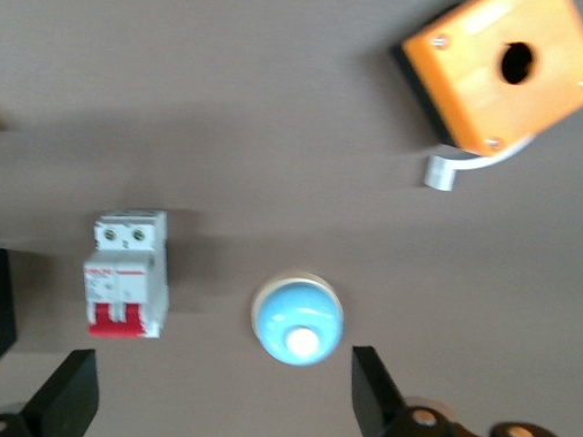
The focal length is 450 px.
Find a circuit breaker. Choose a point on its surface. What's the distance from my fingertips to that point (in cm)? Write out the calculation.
Where the fingertips would meet: at (224, 357), depth ≈ 16.4 cm
Circuit breaker: at (127, 290), depth ≈ 26.0 cm
Forward = object depth - fingertip depth = 26.0 - 16.4 = 9.6 cm
Right of the fingertips ≈ -6.3 cm
Down from the fingertips ≈ -0.4 cm
Total distance = √(forward² + right² + down²) = √(9.6² + (-6.3)² + (-0.4)²) = 11.5 cm
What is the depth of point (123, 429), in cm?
35.6
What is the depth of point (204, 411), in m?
0.35
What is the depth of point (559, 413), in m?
0.35
